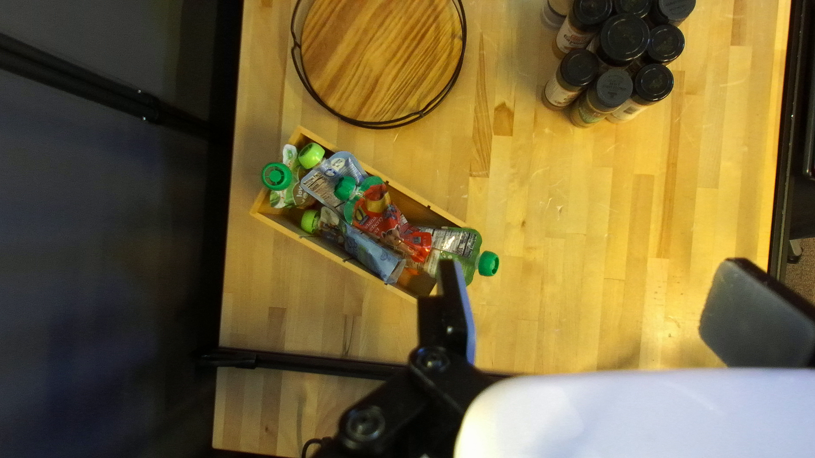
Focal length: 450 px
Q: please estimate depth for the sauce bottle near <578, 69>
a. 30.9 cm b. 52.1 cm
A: b.
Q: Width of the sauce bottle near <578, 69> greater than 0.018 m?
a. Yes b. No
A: a.
